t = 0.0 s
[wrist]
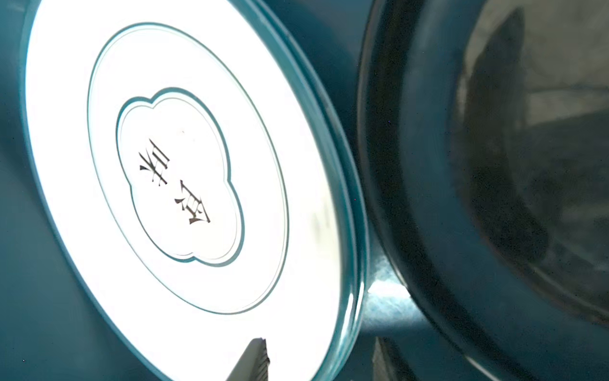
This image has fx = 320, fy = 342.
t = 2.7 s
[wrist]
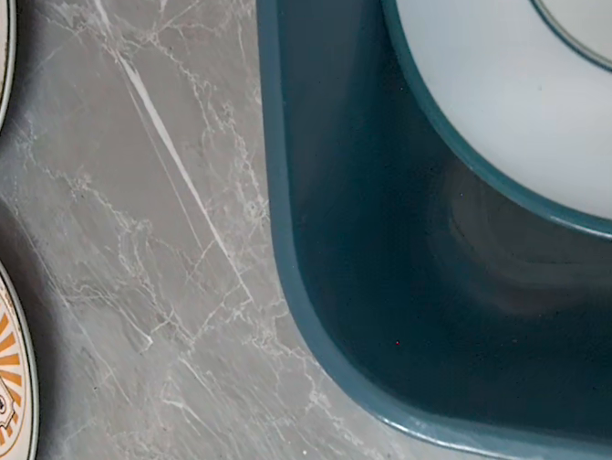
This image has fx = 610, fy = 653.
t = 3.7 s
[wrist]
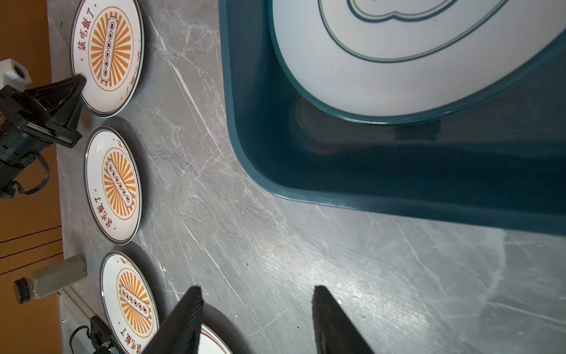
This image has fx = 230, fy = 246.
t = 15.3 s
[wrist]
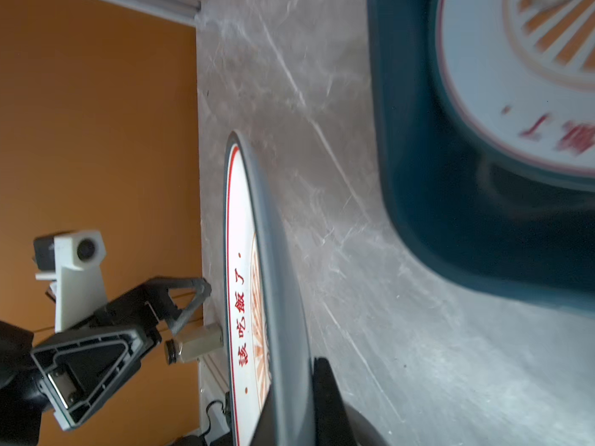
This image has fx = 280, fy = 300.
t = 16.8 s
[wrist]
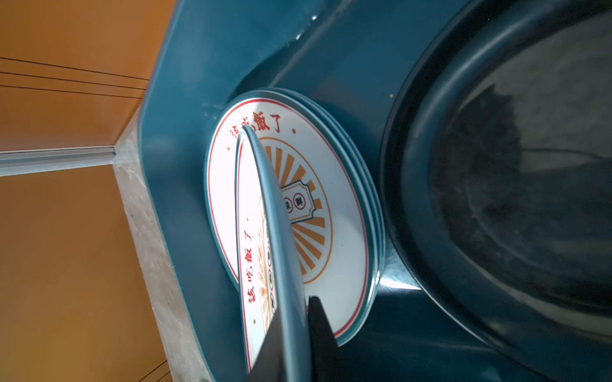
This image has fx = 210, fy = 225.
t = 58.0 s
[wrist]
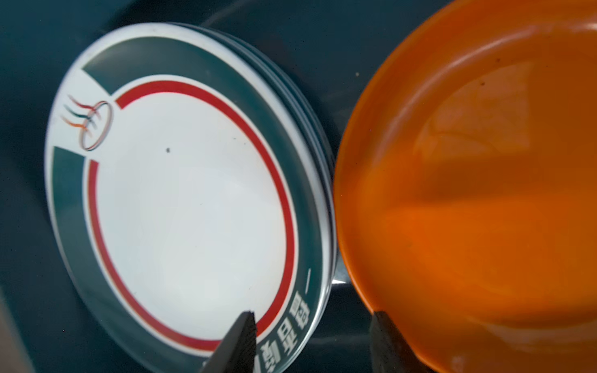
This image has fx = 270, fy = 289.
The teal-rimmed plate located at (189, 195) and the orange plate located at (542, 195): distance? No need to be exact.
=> 17 centimeters.
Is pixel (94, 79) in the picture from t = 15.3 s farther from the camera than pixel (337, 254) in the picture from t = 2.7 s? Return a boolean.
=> True
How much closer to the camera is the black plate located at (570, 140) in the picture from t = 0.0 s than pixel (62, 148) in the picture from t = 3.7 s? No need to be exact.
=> 39 centimeters.
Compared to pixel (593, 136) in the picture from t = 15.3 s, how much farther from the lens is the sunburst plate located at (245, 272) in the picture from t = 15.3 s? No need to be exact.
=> 7 centimeters.
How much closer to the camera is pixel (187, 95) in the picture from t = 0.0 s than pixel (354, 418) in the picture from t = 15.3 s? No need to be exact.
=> 18 centimeters.
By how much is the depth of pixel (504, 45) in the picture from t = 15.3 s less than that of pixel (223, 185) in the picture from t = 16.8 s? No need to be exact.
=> 6 centimeters.
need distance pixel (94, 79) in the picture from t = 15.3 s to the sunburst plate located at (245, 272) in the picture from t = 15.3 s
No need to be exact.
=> 59 centimeters.
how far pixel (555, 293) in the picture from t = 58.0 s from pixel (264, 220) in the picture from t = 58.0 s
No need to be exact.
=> 13 centimeters.
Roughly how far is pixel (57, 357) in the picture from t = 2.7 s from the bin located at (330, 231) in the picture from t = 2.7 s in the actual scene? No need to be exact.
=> 24 centimeters.
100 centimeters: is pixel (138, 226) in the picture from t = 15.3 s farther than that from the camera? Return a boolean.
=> False
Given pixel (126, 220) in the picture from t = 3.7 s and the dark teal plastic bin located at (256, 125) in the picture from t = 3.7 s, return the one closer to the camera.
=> The dark teal plastic bin located at (256, 125) in the picture from t = 3.7 s.
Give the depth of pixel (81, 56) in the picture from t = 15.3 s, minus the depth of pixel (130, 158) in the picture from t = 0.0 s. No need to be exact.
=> 38 centimeters.
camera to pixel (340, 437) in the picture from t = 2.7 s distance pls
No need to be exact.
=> 24 centimeters.
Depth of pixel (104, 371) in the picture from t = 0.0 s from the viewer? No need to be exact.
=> 19 centimeters.
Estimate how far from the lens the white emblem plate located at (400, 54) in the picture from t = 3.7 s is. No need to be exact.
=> 16 centimeters.
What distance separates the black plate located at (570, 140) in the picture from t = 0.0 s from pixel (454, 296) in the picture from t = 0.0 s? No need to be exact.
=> 5 centimeters.
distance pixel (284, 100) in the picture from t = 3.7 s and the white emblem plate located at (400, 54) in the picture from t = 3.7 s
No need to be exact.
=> 9 centimeters.
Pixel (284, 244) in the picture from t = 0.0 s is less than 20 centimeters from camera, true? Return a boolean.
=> True
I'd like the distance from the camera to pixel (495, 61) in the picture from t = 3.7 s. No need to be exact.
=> 14 centimeters.
